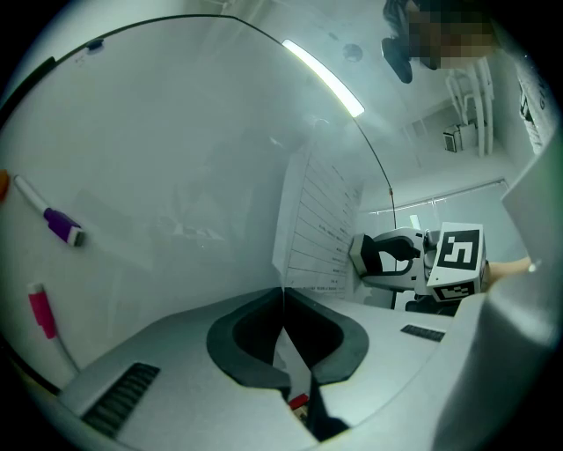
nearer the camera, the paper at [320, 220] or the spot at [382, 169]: The paper at [320, 220]
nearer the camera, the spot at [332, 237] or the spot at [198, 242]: The spot at [198, 242]
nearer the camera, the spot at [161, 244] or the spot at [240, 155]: The spot at [161, 244]
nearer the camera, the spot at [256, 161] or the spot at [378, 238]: The spot at [256, 161]
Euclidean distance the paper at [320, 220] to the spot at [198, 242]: 141 millimeters
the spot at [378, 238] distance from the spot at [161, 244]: 314 millimeters
